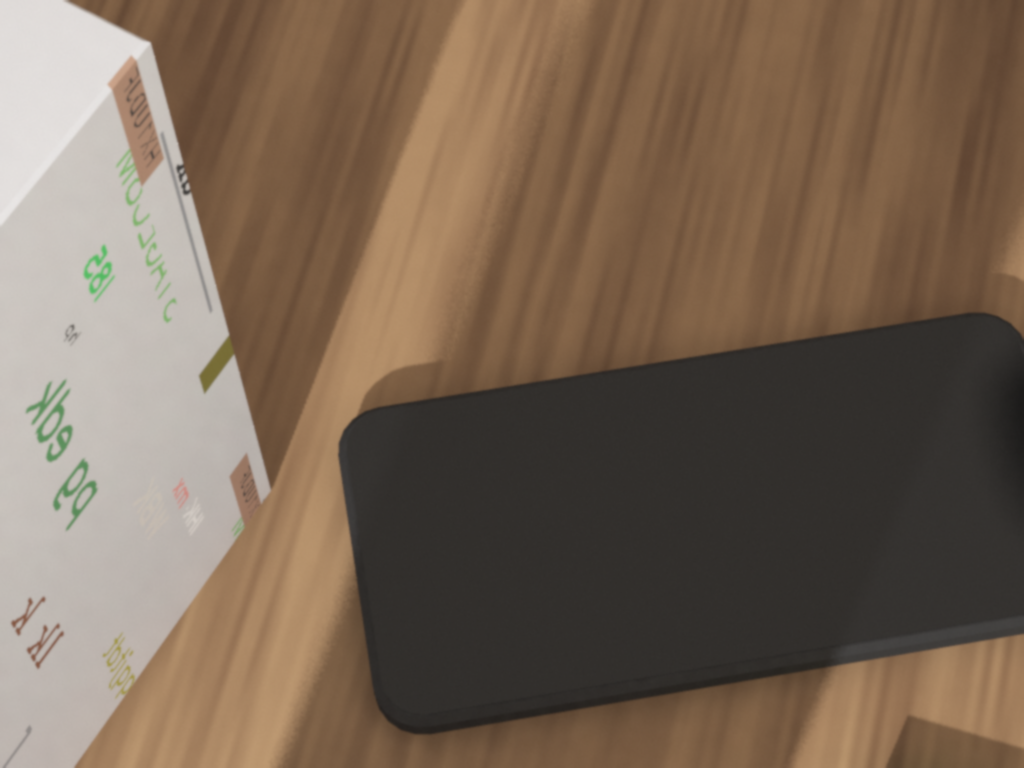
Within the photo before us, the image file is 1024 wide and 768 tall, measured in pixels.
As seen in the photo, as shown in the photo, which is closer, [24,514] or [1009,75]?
[24,514]

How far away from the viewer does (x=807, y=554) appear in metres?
0.471

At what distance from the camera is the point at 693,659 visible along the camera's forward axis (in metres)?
0.460

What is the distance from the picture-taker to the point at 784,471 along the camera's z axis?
1.573ft

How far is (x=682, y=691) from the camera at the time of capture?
1.523ft

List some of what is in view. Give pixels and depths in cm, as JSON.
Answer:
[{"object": "phone", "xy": [689, 522], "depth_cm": 47.4}]

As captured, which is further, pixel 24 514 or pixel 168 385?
pixel 168 385

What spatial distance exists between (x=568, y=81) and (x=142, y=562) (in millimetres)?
167

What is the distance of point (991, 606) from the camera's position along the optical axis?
0.465 metres

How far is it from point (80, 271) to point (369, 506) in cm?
13.3

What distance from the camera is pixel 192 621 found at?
47.5 centimetres

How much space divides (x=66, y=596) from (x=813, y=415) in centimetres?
16.6

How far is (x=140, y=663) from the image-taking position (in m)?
0.466

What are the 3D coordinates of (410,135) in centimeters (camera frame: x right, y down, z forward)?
(-2.4, -5.9, 53.0)

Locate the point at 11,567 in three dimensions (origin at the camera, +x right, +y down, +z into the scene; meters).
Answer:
(-0.086, 0.032, 0.387)

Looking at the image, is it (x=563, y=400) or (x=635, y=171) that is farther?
(x=635, y=171)

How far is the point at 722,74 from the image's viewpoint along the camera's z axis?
53.7cm
